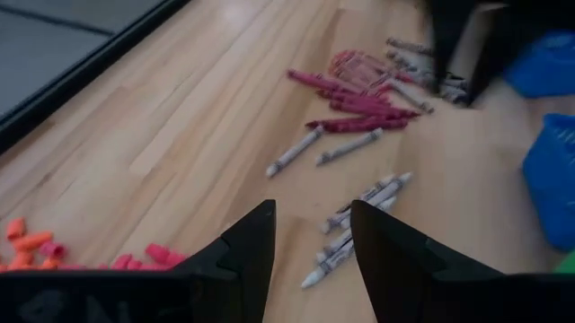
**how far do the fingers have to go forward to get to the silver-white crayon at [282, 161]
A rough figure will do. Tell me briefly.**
The approach depth from the fingertips to the silver-white crayon at [282, 161] is about 17 centimeters.

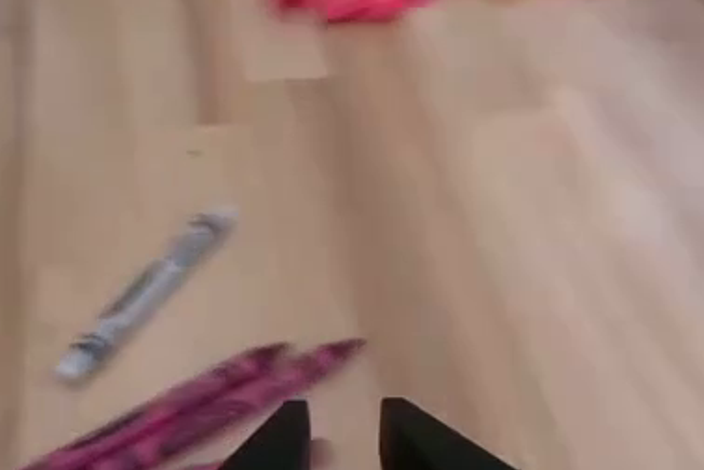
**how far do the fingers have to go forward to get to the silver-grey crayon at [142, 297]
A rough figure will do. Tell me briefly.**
The approach depth from the fingertips to the silver-grey crayon at [142, 297] is about 10 centimeters.

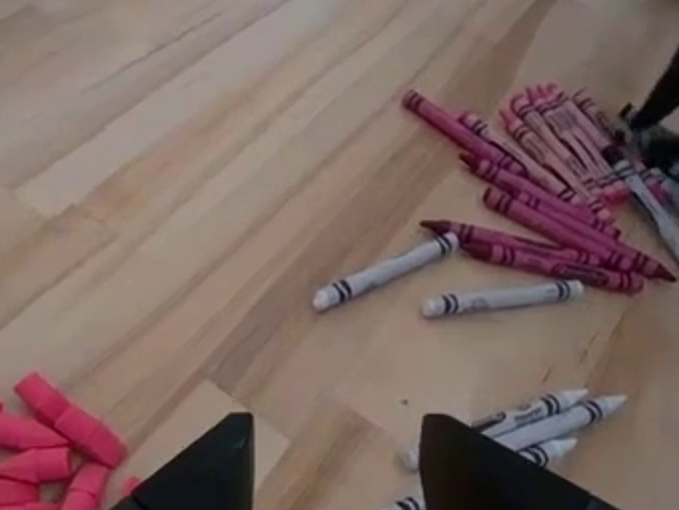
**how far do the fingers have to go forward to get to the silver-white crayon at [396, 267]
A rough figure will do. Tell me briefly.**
The approach depth from the fingertips to the silver-white crayon at [396, 267] is about 19 centimeters.

